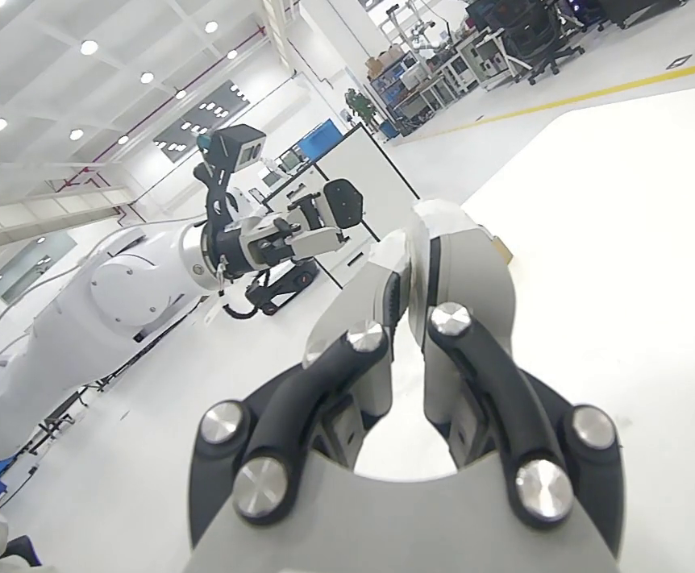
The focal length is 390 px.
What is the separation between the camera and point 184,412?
140.62 inches

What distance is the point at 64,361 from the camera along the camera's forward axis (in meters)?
0.470

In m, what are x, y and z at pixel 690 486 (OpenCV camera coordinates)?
(0.170, 0.101, 0.183)

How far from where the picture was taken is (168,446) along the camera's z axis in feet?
10.520

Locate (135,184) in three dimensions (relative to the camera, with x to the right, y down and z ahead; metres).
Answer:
(-3.790, -1.855, 7.032)

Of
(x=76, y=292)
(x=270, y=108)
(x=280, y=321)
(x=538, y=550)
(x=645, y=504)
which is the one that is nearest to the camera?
(x=538, y=550)

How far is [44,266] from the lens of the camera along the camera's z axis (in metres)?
6.354

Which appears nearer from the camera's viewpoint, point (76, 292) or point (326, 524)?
point (326, 524)

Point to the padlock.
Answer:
(497, 247)

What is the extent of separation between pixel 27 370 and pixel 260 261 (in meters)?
0.300

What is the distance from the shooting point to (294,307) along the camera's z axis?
372.3 centimetres

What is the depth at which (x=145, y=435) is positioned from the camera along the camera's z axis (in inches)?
146.11

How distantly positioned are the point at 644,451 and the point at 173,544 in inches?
98.58

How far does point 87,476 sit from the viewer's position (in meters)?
3.821

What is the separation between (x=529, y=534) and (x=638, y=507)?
0.652ft

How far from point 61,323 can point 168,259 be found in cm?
13.7

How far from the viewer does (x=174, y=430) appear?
3.383m

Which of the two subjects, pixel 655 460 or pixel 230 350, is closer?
pixel 655 460
